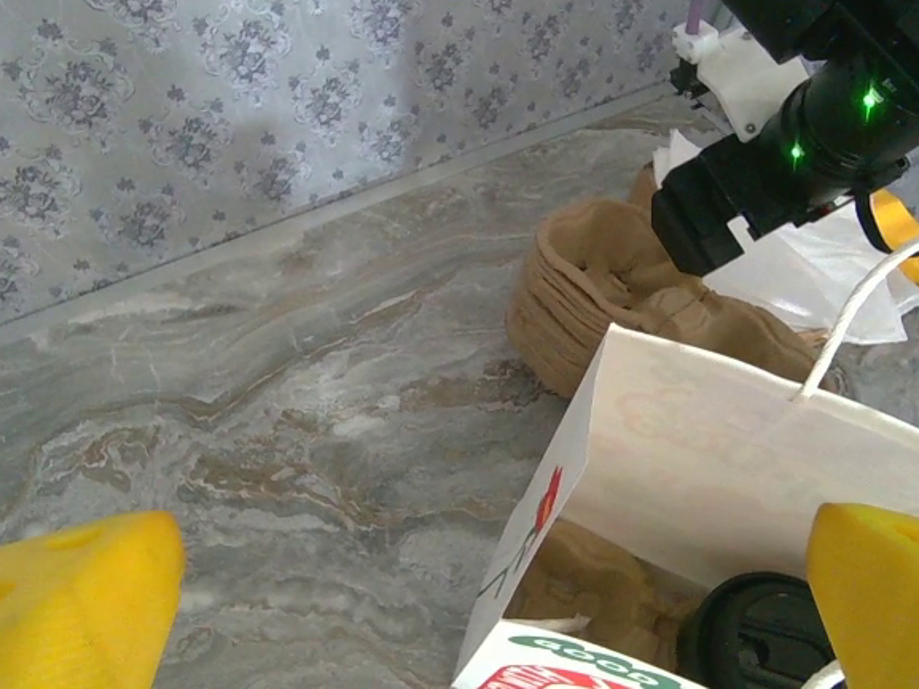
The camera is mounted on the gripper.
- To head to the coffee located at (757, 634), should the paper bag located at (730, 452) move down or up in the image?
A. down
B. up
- A
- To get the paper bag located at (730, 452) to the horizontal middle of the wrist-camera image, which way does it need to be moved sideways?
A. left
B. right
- A
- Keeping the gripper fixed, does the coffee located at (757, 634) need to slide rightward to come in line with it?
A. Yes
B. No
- B
